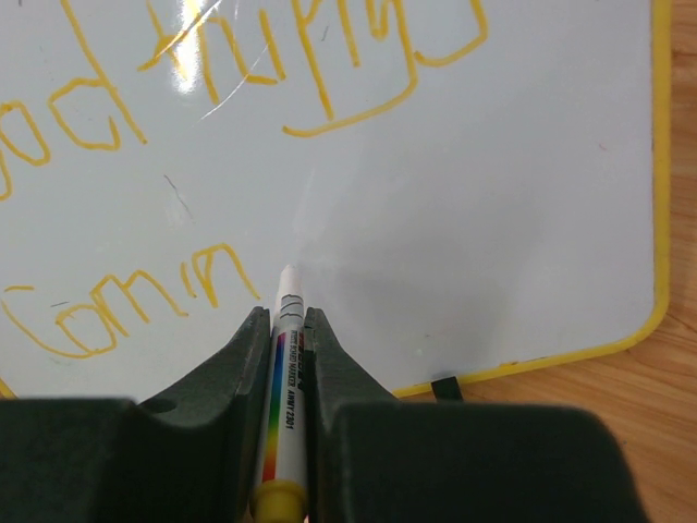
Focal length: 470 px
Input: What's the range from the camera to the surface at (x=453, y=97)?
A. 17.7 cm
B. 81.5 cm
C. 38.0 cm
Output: A. 17.7 cm
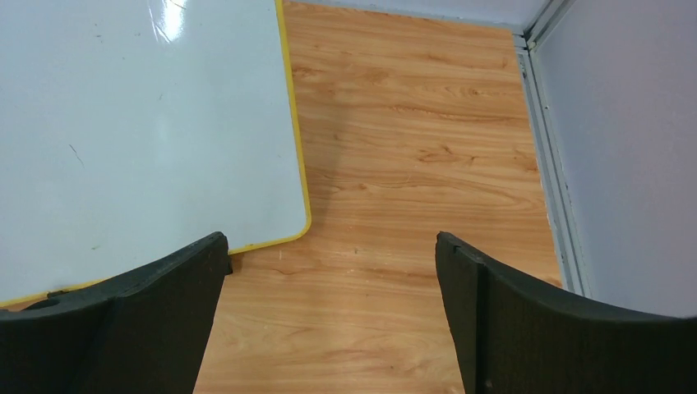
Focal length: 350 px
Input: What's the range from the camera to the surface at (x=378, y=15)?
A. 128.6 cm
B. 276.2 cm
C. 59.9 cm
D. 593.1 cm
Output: C. 59.9 cm
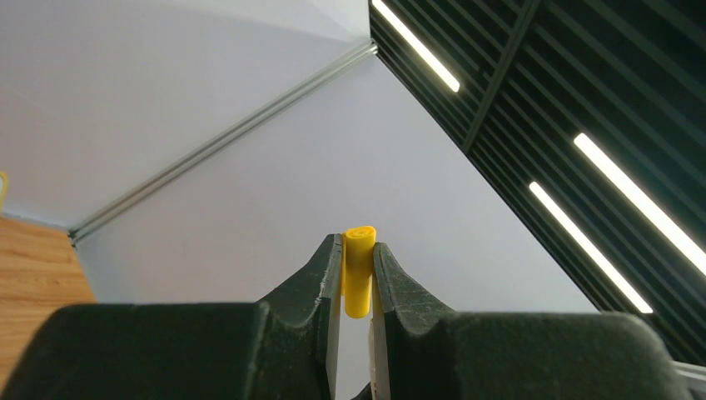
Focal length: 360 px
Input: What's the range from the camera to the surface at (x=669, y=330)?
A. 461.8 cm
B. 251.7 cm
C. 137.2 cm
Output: B. 251.7 cm
